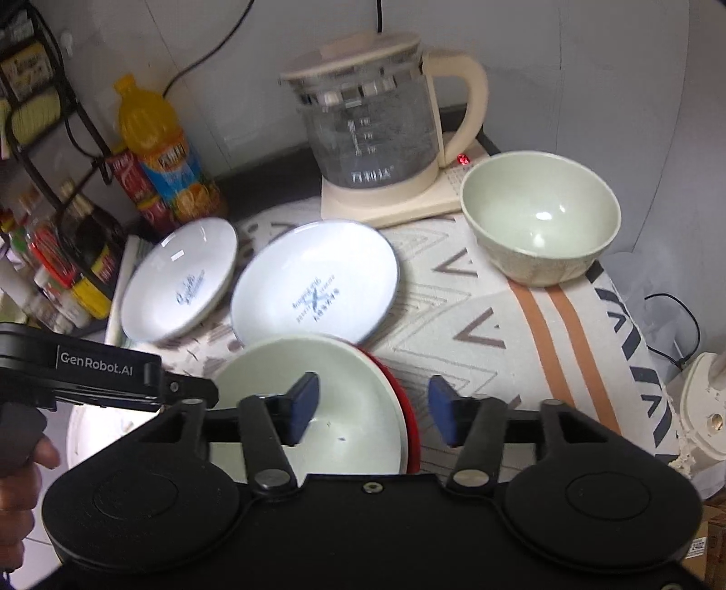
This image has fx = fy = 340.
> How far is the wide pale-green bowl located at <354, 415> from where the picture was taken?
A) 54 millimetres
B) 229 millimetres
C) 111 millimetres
B)
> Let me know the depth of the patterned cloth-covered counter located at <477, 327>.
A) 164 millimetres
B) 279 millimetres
B)
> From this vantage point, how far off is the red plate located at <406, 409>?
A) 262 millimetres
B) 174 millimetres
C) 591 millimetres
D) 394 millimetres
B)
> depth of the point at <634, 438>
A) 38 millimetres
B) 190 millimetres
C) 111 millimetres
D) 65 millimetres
B)
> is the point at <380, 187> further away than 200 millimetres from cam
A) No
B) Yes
B)
